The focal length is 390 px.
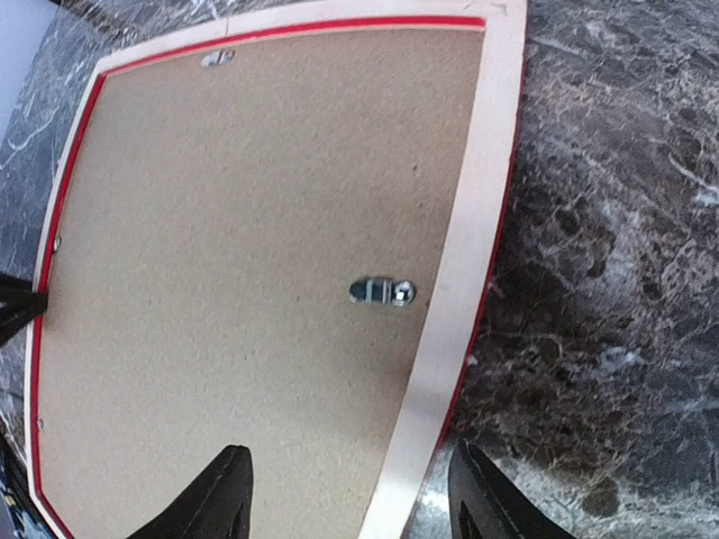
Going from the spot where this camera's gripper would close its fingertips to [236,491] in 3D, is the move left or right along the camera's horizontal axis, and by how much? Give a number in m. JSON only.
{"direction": "left", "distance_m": 0.028}

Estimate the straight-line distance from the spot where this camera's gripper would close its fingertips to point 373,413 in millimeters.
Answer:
42

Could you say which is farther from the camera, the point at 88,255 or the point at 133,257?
the point at 88,255

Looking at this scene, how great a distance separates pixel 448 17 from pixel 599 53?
67 millimetres

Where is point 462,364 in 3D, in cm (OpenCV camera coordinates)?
(3.7, 3.1, 12.2)

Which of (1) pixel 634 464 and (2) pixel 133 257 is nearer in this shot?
(1) pixel 634 464

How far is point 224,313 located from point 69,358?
17.0 cm

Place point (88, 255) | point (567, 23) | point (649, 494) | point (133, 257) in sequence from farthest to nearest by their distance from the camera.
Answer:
1. point (88, 255)
2. point (133, 257)
3. point (567, 23)
4. point (649, 494)

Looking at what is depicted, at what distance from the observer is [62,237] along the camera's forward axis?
0.25m

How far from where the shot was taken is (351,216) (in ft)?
0.48

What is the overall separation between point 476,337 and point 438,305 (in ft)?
0.07

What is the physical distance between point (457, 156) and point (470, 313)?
57mm

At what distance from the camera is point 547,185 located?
5.07 inches

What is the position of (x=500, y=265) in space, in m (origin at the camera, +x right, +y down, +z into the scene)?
(0.055, -0.002, 0.134)

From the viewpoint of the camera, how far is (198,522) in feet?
0.19

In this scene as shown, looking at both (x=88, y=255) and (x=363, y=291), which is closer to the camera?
(x=363, y=291)

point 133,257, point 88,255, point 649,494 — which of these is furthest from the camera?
point 88,255

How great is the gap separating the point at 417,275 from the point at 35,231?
394mm

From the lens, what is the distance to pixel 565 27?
0.13 meters

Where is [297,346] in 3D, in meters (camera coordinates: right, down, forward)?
(-0.021, 0.030, 0.151)

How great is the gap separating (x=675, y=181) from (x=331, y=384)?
0.512 ft

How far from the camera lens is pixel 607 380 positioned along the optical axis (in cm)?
11.2

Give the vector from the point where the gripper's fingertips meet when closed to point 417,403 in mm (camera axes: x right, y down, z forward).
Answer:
(23, -6, 33)

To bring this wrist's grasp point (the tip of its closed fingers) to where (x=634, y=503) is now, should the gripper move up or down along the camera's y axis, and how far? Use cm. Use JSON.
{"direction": "down", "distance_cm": 3.7}

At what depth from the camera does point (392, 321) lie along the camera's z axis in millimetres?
136

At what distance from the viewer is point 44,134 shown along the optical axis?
0.34m

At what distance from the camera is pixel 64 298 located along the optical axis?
23.8cm
